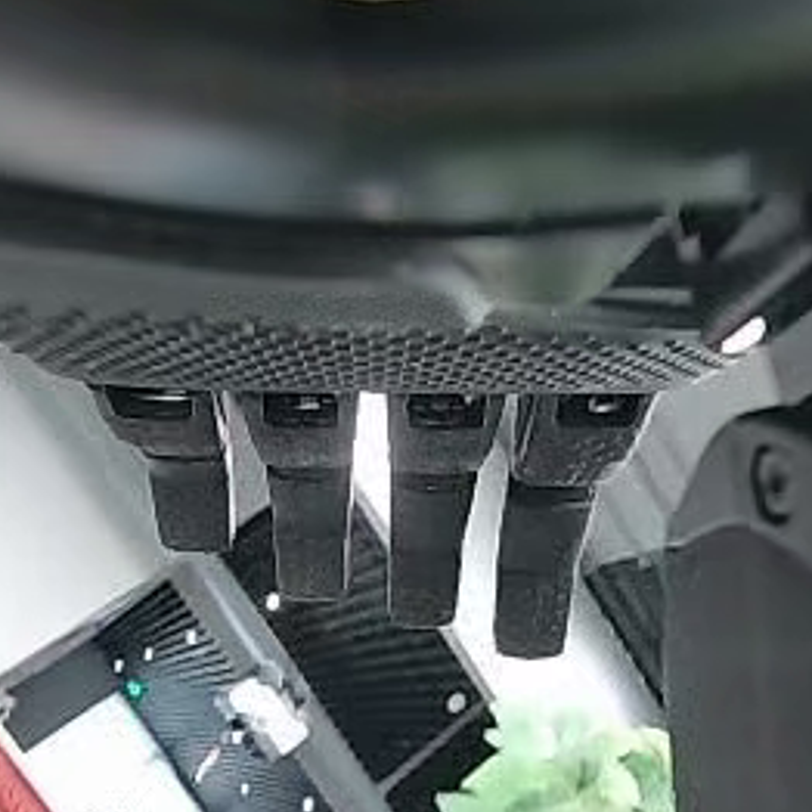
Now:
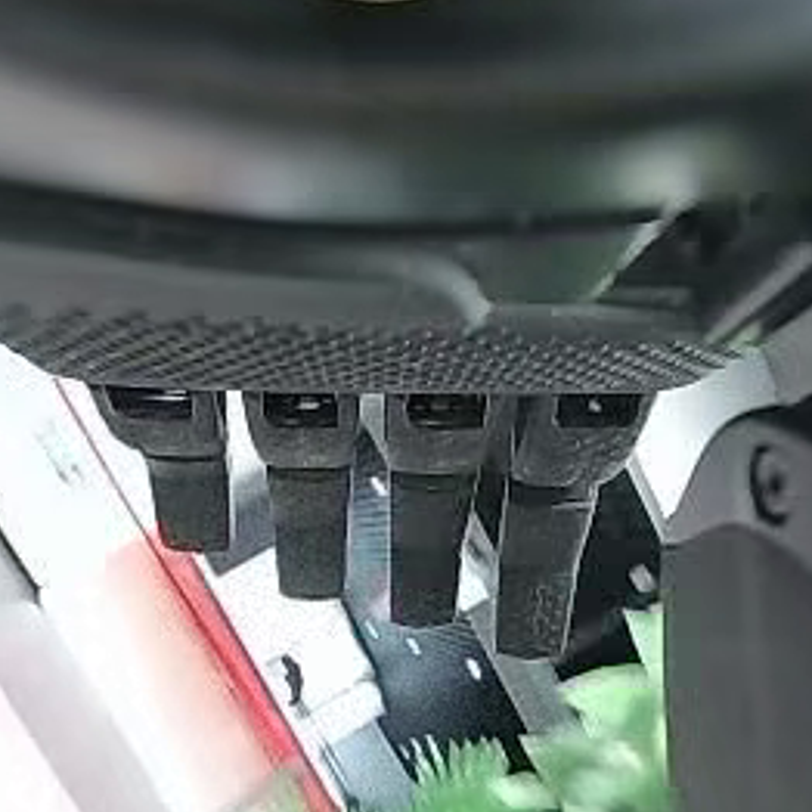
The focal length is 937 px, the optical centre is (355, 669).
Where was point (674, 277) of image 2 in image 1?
on the gripper
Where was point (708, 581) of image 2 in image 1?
on the gripper
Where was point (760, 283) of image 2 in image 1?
on the gripper
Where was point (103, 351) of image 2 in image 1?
on the gripper
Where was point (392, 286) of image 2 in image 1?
on the gripper
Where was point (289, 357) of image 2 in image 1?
on the gripper
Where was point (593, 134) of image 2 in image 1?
on the gripper
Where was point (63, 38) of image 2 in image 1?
on the gripper
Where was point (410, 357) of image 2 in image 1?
on the gripper
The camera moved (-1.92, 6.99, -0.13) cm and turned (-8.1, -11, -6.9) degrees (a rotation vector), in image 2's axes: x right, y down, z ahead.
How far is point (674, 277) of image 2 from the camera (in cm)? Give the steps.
Same point in image 1: it moves with the camera, so can't triangulate
Estimated depth ≈ 6.2 cm
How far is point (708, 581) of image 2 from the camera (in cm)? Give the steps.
Same point in image 1: it moves with the camera, so can't triangulate
Estimated depth ≈ 8.6 cm
